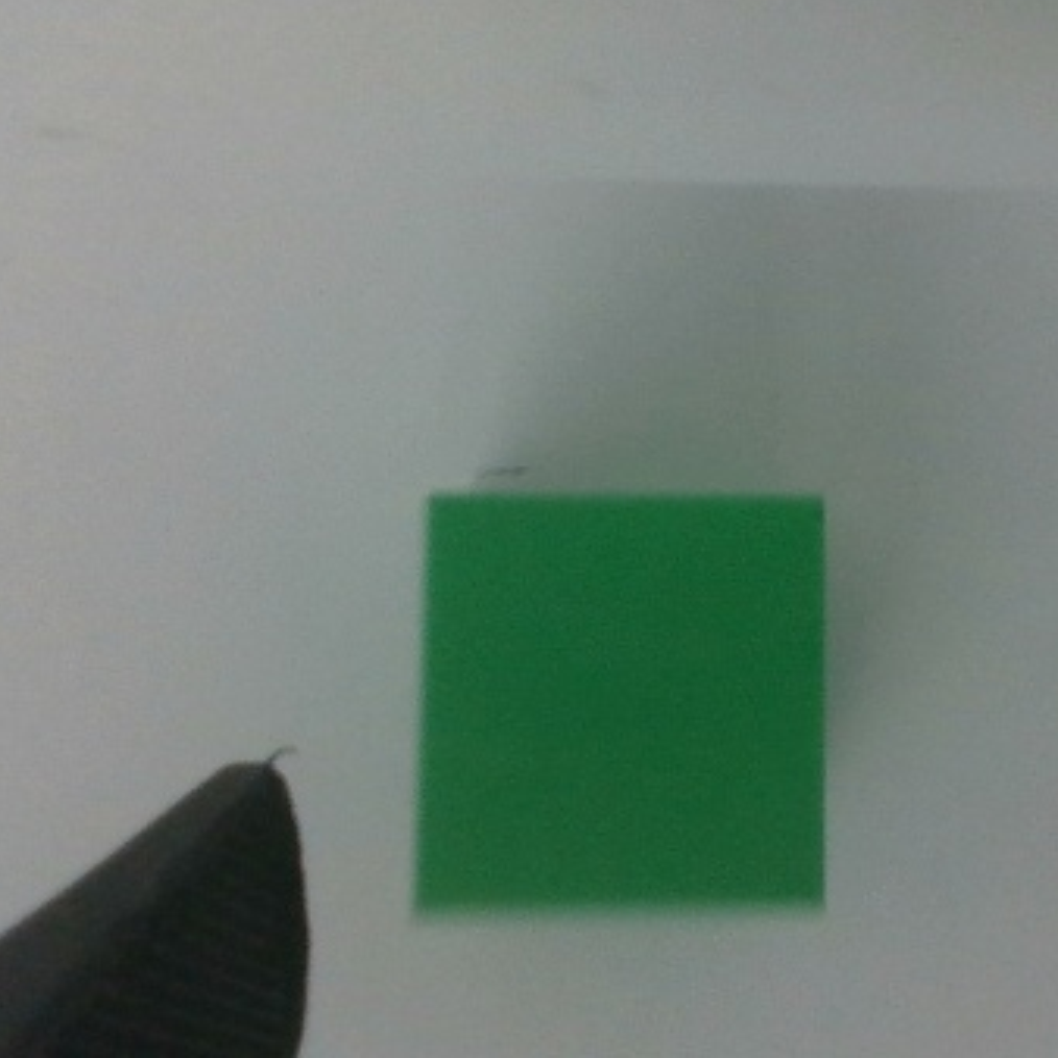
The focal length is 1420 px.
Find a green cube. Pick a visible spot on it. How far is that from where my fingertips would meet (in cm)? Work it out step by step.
Where the fingertips would meet: pixel (731, 864), depth: about 11.9 cm
Green cube: pixel (621, 702), depth: about 17.1 cm
Forward = object depth - fingertip depth = 17.1 - 11.9 = 5.2 cm
Right of the fingertips: about -1.2 cm
Down from the fingertips: about -0.6 cm
Distance = sqrt(forward^2 + right^2 + down^2) = sqrt(5.2^2 + (-1.2)^2 + (-0.6)^2) = 5.4 cm
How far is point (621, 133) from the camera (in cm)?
23.0
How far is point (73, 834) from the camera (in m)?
0.218
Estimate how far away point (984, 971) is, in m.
0.225
